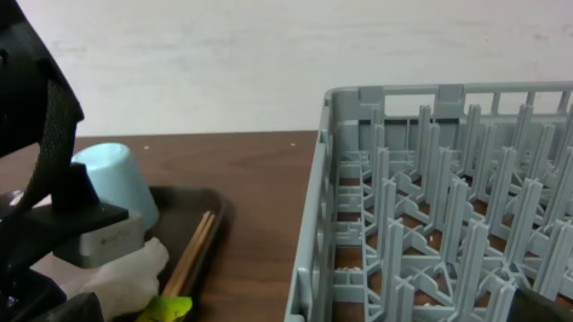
### does the point at 517,6 exceed 88 centimeters in distance from the camera
(Y/N)
N

### What's the distance from my viewpoint to the point at 66,58? (in centimeters) Answer in a sentence.
Measured from the camera, the point at 66,58 is 62.5 centimeters away.

### How far is the point at 286,199 away from the point at 555,270? (in centimeters) Answer in a sentence.
The straight-line distance between the point at 286,199 and the point at 555,270 is 27.1 centimeters.

### what depth is the point at 555,270 at
(in centimeters) Answer in a sentence.
The point at 555,270 appears at a camera distance of 25.6 centimeters.

